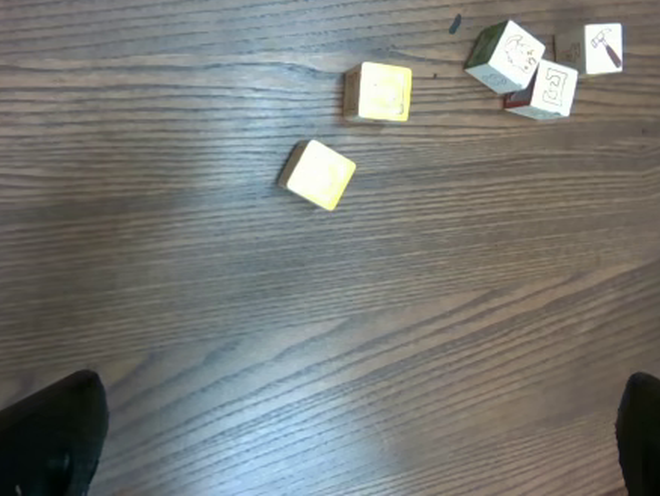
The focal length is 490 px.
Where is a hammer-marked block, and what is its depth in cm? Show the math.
Position in the image: (377, 82)
Edge pixels: (376, 120), (379, 64)
Apparent size = √((379 − 376)² + (120 − 64)²) = 56 px
Physical size ≈ 3.0 cm
Distance = focal length × physical size / apparent size = 490 × 3.0 / 56 = 26.2 cm
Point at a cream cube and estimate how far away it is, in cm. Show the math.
Position in the image: (588, 45)
Edge pixels: (589, 24), (589, 74)
Apparent size = 74 − 24 = 50 px
Physical size ≈ 3.1 cm
Distance = focal length × physical size / apparent size = 490 × 3.1 / 50 = 30.4 cm
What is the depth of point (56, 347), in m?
0.264
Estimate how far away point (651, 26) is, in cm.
35.4
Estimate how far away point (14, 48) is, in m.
0.239
